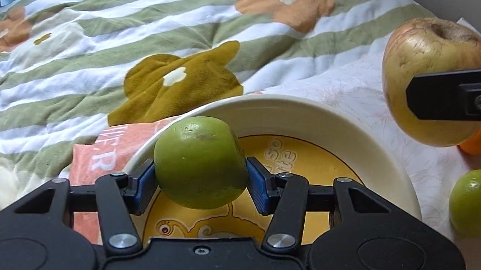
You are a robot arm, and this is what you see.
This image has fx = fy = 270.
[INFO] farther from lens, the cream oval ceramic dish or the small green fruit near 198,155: the cream oval ceramic dish
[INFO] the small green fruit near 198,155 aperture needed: 0.044 m
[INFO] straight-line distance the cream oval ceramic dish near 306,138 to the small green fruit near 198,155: 0.103 m
